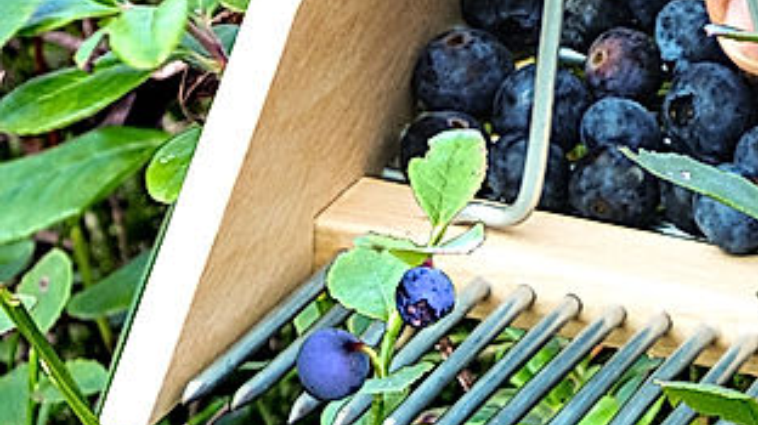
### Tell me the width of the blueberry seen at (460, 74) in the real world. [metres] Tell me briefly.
roughly 0.016 m

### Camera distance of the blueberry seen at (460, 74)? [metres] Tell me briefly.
Estimated at 0.610 m.

